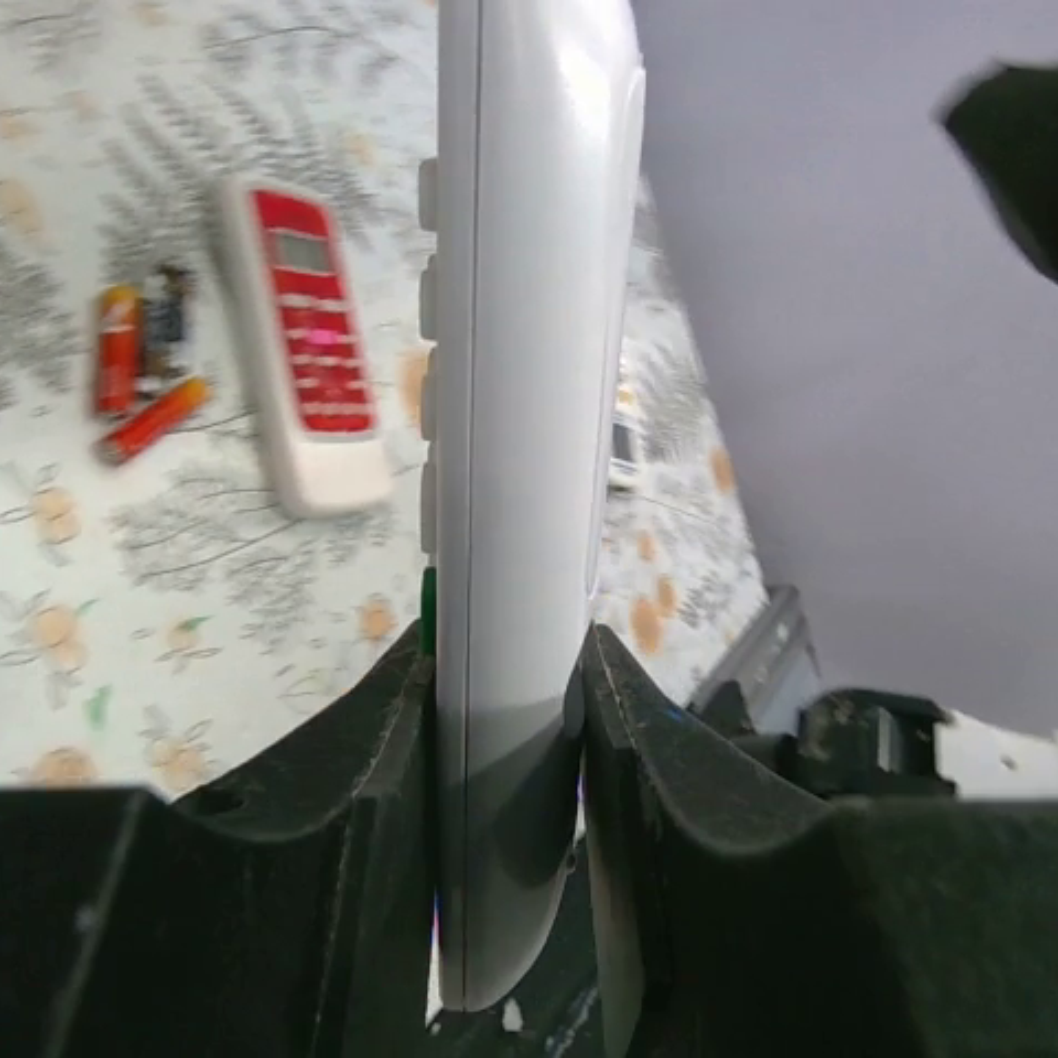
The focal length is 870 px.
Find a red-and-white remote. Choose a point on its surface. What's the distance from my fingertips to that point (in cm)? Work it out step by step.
Where the fingertips would meet: at (514, 641), depth ≈ 14.9 cm
Red-and-white remote: at (303, 342), depth ≈ 32.8 cm
Ahead = object depth - fingertip depth = 32.8 - 14.9 = 17.9 cm
Right of the fingertips ≈ -8.2 cm
Down from the fingertips ≈ -9.2 cm
Total distance = sqrt(ahead^2 + right^2 + down^2) = sqrt(17.9^2 + (-8.2)^2 + (-9.2)^2) = 21.7 cm
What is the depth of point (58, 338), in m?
0.266
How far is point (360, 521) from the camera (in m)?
0.359
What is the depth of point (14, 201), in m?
0.263
